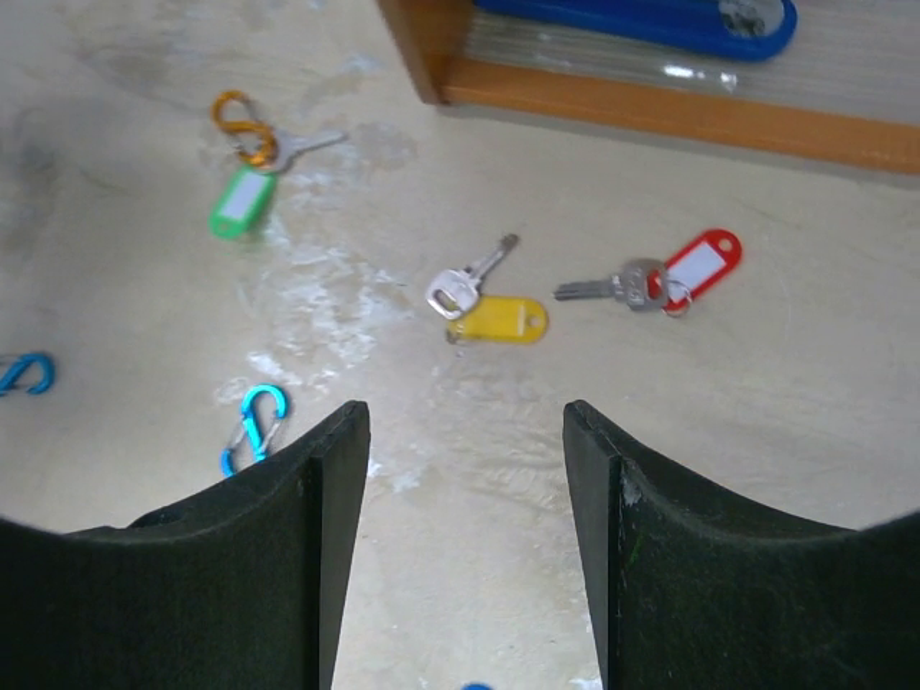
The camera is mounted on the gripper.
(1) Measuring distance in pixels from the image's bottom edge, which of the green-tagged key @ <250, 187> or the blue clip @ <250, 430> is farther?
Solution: the green-tagged key
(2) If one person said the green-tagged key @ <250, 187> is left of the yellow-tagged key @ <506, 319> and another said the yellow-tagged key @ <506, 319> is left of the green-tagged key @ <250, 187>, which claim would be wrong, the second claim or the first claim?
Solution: the second claim
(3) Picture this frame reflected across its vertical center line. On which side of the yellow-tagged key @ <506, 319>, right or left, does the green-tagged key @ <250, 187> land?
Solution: right
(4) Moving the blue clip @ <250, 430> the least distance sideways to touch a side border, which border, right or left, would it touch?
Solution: left
